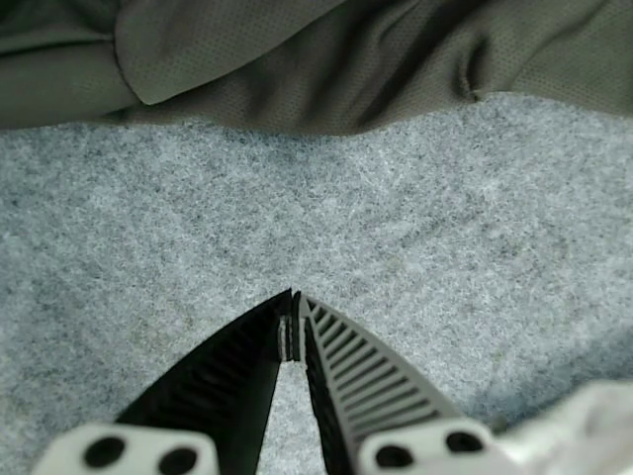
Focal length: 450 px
**How much more distant than the point at (172,76) is the point at (292,276)?
A. 2.4 inches
B. 1.5 inches**
B

**How much more distant than the point at (69,86) is the point at (294,430)?
A. 2.5 inches
B. 4.8 inches**
A

**need distance the olive shirt at pixel (298,59) to the point at (19,74)
A. 2.9 inches
B. 4.9 inches
C. 1.1 inches
D. 1.8 inches**
A

**Give the depth of the olive shirt at pixel (298,59) relative to the camera.
A. 33.1 inches
B. 5.1 inches
C. 9.5 inches
D. 17.8 inches**
B

